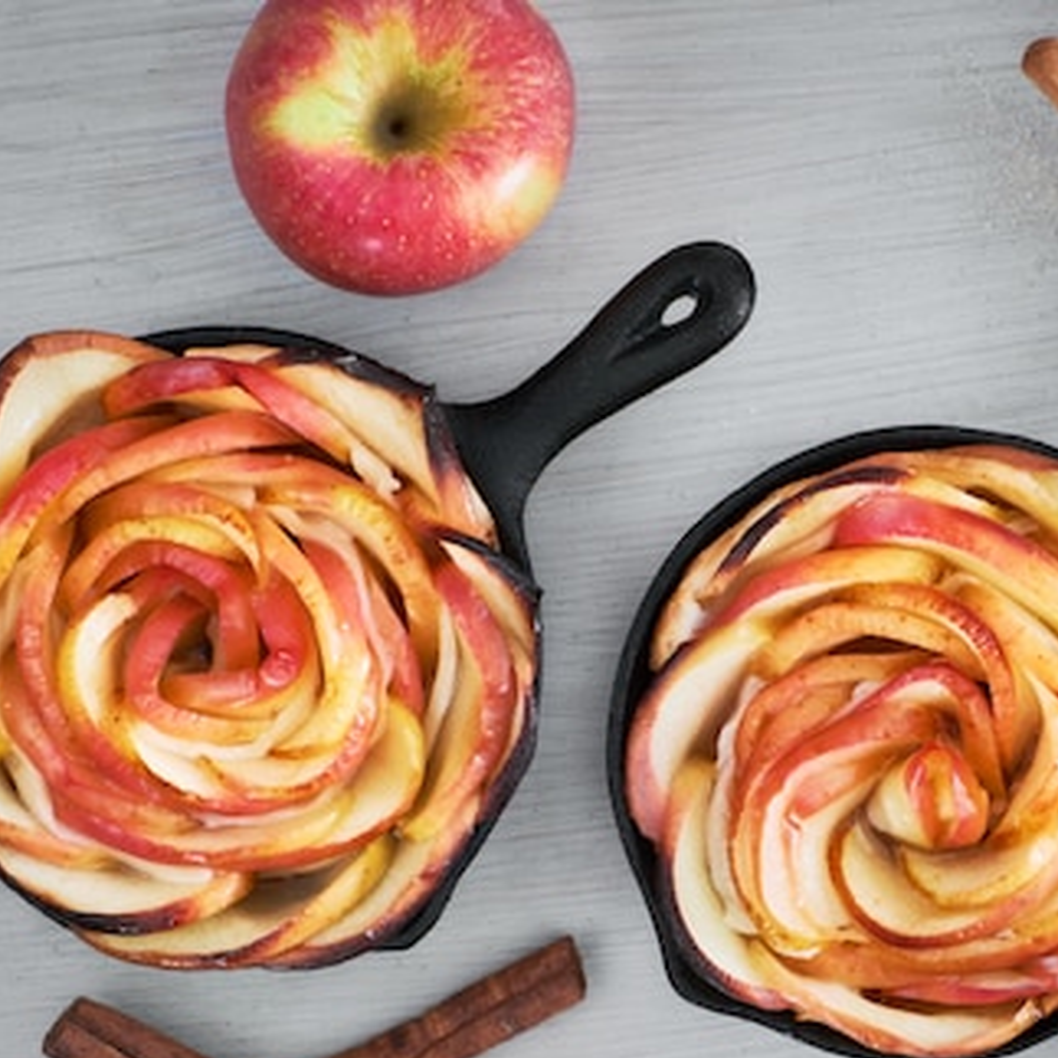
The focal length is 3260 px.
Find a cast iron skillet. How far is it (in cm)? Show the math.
Location: (551, 420)
Opposite edges: (381, 944), (696, 244)
Size in pixels = √((696 - 381)² + (944 - 244)²) = 768 px
Actual size ≈ 16.6 cm
Depth = focal length · actual size / size in pixels = 3260 · 16.6 / 768 = 70.5 cm
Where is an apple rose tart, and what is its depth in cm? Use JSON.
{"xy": [214, 650], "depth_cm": 69.5}
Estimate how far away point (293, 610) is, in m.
0.68
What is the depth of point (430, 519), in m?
0.69
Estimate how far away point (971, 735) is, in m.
0.69
